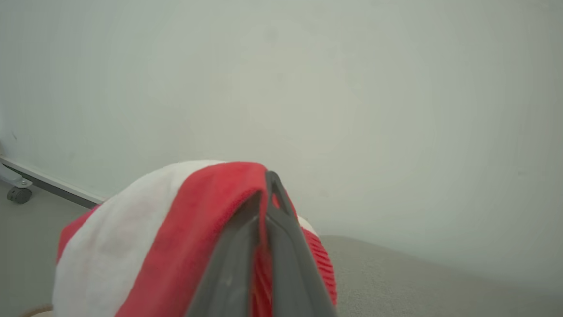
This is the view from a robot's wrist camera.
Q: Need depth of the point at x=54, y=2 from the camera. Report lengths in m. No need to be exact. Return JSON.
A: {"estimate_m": 0.57}
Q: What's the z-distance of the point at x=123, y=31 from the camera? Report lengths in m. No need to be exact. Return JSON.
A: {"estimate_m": 0.56}
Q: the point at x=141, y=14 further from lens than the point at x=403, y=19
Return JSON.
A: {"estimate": true}
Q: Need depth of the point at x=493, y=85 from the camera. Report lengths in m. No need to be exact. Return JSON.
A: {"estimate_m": 0.45}
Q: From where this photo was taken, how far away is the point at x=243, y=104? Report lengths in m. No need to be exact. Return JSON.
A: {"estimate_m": 0.56}
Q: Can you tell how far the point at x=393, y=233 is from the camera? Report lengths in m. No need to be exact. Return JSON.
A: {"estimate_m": 0.59}
